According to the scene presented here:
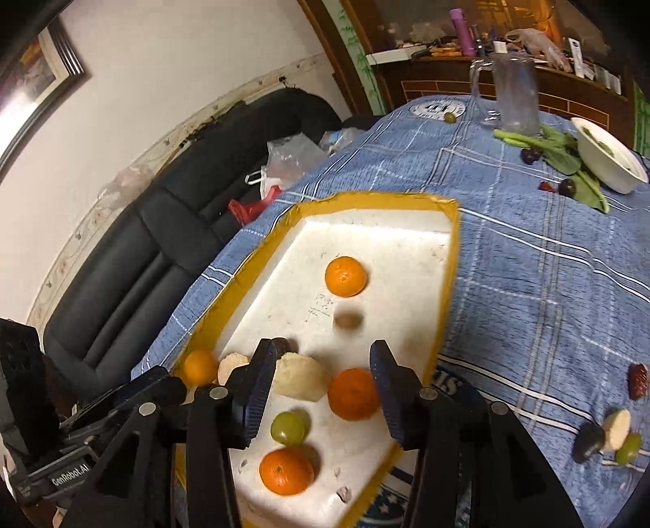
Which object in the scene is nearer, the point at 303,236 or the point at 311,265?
the point at 311,265

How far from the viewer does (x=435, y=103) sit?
0.411 meters

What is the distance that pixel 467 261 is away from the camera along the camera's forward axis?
189 millimetres

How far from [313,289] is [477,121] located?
0.432 metres

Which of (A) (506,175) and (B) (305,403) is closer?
(B) (305,403)

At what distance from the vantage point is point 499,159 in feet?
0.814

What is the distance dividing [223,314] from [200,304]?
6.8 cm

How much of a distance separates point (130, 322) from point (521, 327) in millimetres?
1077

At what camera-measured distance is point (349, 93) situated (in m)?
1.140

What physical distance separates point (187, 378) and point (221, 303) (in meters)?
0.082

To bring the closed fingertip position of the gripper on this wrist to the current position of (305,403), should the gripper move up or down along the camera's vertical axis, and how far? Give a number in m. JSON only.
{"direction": "down", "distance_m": 0.057}

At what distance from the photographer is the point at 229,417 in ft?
0.221

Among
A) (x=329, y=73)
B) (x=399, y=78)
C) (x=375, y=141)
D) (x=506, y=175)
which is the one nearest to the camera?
(x=506, y=175)

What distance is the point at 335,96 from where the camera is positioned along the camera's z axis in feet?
4.221

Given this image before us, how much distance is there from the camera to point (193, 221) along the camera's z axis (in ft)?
2.708

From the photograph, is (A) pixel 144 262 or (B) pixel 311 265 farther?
(A) pixel 144 262

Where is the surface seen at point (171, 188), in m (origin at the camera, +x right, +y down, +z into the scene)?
(-0.566, -0.347, 0.777)

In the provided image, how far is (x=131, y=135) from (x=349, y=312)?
1.197 meters

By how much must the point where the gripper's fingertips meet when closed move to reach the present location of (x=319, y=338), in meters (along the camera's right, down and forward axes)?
(-0.002, 0.012, 0.074)

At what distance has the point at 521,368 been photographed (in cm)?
12.1

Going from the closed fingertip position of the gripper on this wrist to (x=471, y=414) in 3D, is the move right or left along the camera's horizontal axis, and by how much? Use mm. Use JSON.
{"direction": "right", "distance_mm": 49}

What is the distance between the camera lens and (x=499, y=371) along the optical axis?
5.05 inches

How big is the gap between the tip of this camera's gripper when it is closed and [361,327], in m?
0.072

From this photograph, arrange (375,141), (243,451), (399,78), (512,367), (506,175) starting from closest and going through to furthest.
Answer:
(512,367) < (243,451) < (506,175) < (375,141) < (399,78)

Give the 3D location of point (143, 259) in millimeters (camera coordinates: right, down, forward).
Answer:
(-657, -76, 751)

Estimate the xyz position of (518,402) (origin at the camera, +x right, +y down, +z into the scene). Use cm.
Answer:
(12.9, 8.0, 10.9)

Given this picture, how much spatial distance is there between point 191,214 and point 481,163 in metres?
0.902
